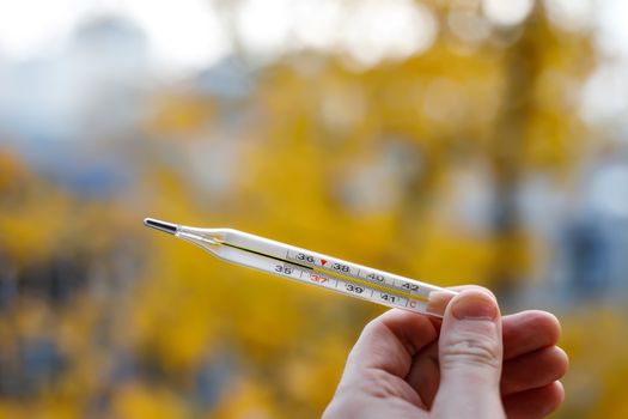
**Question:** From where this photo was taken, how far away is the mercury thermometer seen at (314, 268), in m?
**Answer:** 0.381

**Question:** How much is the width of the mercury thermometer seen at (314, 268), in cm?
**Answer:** 1.0

